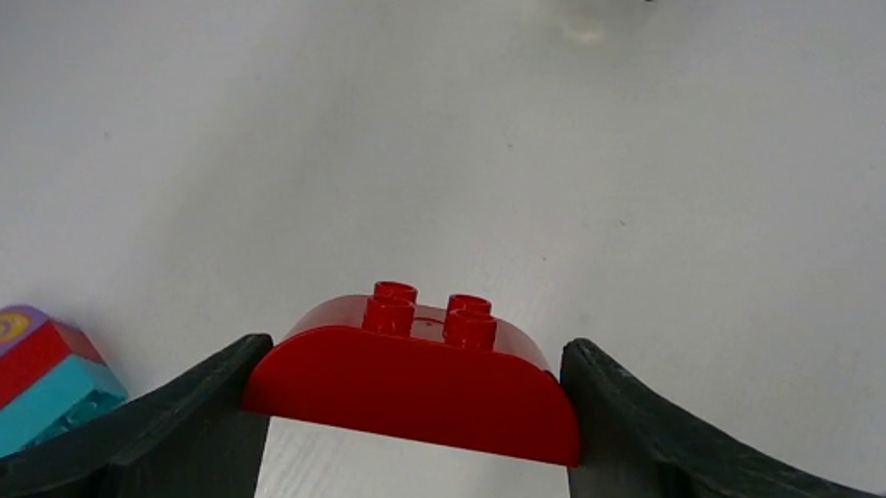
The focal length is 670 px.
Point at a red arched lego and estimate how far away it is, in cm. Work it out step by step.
Location: (391, 365)
Opposite edges: (285, 340), (560, 388)
Size in the image = sqrt((560 - 285)^2 + (388 - 340)^2) = 279 px
Physical size: about 4.9 cm
Distance from the camera = focal length * physical size / size in the image = 670 * 4.9 / 279 = 11.8 cm
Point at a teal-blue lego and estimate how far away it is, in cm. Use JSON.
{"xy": [79, 387], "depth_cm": 27.7}
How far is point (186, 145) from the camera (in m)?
0.35
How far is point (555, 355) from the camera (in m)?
0.31
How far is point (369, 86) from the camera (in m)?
0.35
